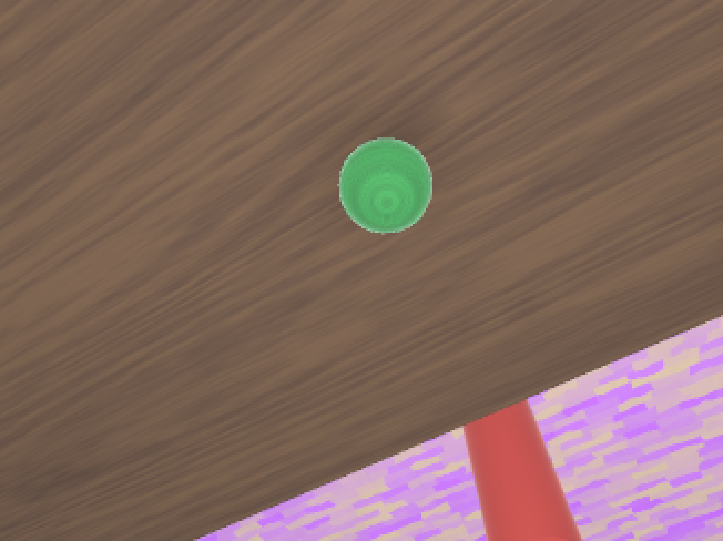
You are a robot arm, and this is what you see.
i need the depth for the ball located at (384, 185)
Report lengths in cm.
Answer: Around 30.6 cm.
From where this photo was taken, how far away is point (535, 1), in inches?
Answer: Around 12.4 in.
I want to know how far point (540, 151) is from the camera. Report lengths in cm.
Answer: Around 35.2 cm.
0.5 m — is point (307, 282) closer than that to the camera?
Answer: Yes.
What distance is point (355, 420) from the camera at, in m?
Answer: Around 0.454 m.
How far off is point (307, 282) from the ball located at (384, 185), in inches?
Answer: Around 4.7 in.
